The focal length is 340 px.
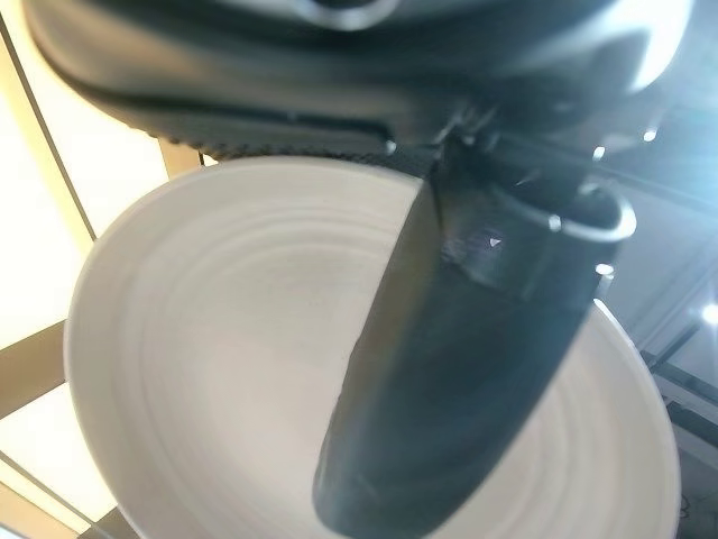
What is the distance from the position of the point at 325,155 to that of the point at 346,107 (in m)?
0.01

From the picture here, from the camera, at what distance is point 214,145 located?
6.5 centimetres

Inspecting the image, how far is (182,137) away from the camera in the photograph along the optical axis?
0.07 m

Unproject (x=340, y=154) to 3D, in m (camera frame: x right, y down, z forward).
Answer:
(-0.007, -0.025, 0.064)

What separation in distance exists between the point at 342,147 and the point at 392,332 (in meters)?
0.04

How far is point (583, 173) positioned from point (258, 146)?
62 millimetres

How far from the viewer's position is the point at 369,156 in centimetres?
6.3

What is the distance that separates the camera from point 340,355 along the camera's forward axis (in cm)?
11.5

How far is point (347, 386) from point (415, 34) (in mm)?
61

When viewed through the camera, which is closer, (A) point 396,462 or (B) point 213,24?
(B) point 213,24

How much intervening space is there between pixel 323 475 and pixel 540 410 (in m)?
0.06

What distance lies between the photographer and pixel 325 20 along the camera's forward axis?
0.147 feet

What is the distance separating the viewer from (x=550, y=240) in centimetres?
5.3

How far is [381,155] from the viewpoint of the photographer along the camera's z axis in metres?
0.06

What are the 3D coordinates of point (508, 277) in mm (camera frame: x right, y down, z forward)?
(21, -1, 54)

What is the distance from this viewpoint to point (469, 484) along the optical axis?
0.243 feet

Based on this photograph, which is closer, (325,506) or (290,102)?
(290,102)

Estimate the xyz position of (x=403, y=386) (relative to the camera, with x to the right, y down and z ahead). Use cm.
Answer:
(0.5, 1.9, 6.2)

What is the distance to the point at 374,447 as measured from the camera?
0.07 meters

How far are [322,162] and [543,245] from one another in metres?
0.04
